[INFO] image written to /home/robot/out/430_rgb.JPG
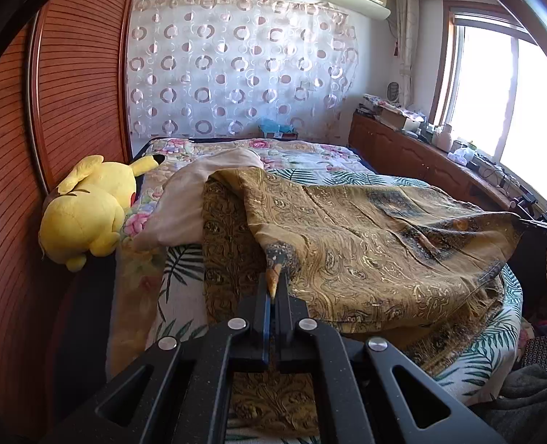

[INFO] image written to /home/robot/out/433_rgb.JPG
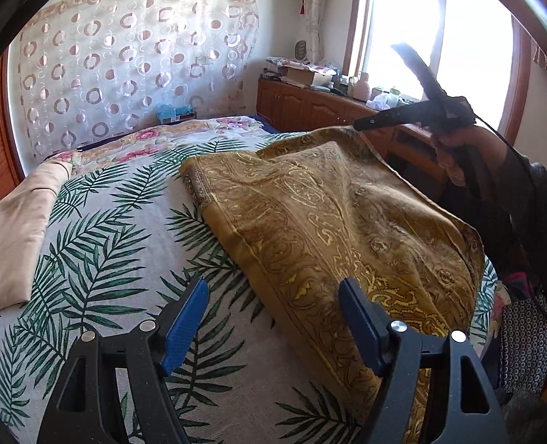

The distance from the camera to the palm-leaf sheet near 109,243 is 172 mm.
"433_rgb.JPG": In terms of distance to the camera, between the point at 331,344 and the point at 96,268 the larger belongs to the point at 96,268.
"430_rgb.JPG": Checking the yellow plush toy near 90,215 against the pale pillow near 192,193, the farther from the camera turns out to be the yellow plush toy.
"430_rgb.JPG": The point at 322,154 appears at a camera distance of 1386 mm.
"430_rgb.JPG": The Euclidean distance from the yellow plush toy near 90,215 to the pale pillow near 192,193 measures 300 mm.
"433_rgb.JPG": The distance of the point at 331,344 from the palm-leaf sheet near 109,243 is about 206 mm.
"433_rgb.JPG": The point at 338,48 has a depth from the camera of 1448 mm.
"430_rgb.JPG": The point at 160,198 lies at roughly 293 mm from the camera.
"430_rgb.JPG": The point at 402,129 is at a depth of 1538 mm.
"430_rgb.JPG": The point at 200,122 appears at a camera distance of 1787 mm.
